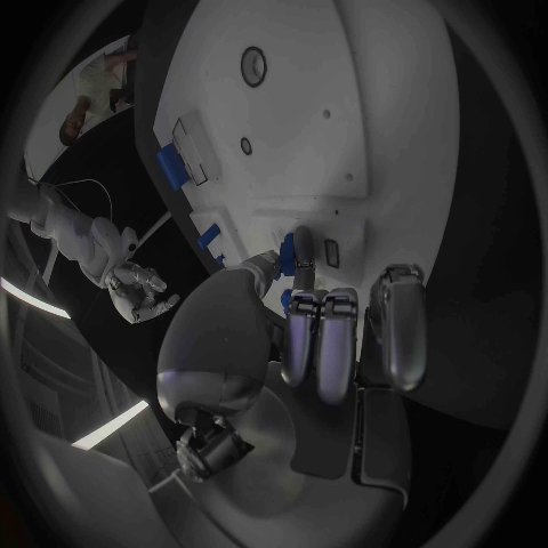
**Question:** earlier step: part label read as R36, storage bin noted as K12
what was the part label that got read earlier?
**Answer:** the part label was R36.

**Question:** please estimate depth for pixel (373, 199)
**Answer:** around 8.2 centimeters

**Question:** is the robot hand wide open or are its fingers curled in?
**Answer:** its fingers are curled in, so it looks at least partly closed.

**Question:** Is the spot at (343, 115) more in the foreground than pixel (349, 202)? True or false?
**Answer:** true

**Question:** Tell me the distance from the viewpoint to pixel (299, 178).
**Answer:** around 10.0 centimeters

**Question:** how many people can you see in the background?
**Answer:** there's one person, up in the top left.

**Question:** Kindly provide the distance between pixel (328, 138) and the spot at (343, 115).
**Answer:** around 1.4 centimeters

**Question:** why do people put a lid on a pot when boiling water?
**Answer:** a lid traps the heat so the water boils faster.

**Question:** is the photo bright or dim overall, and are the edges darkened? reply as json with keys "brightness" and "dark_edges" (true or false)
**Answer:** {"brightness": "dim", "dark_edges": true}

